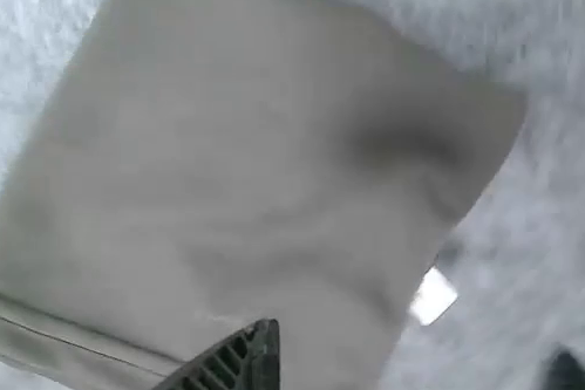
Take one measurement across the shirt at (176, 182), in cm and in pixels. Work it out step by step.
Real size: about 16.6 cm
Opposite edges: (44, 112), (409, 306)
Size in the image = sqrt((409 - 44)^2 + (306 - 112)^2) = 413 px
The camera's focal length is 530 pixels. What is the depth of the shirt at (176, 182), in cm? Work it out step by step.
Distance = focal length * real size / size in the image = 530 * 16.6 / 413 = 21.3 cm
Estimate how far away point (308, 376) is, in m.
0.222
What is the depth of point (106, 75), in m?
0.208
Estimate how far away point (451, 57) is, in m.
0.196
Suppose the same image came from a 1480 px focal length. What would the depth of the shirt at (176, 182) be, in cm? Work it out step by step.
Distance = focal length * real size / size in the image = 1480 * 16.6 / 413 = 59.5 cm
